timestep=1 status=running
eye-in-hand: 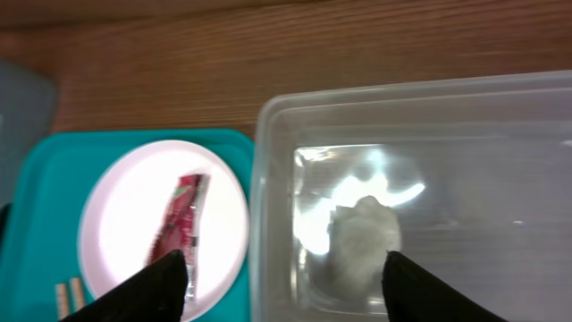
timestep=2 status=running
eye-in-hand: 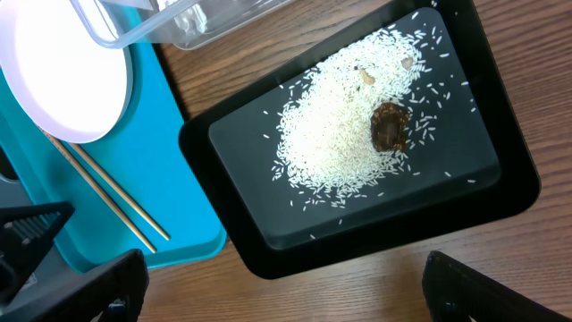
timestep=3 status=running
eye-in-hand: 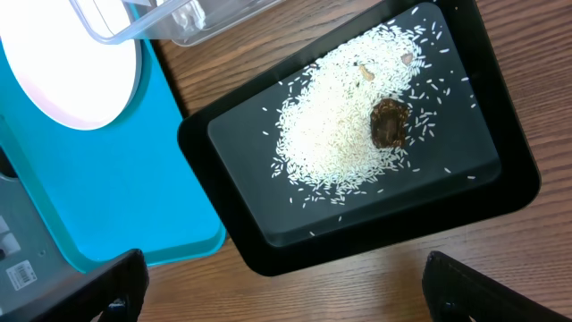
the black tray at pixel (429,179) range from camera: 26.8 cm
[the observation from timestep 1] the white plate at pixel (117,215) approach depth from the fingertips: 19.1 cm
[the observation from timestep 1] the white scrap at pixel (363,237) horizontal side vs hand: right
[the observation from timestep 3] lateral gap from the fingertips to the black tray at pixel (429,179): right: 13.4 cm
